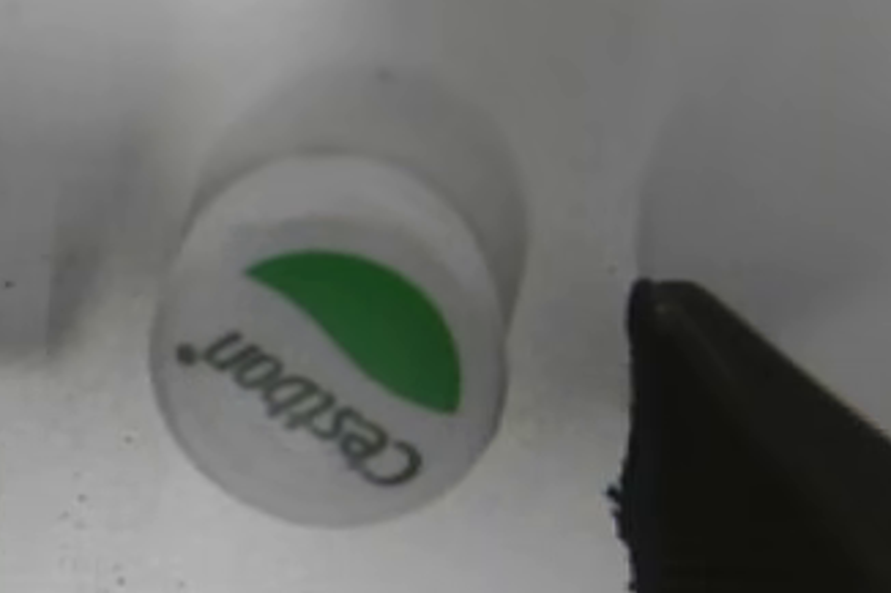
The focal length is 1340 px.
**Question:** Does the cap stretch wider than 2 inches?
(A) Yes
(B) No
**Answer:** (B) No

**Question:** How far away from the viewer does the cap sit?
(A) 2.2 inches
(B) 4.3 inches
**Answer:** (B) 4.3 inches

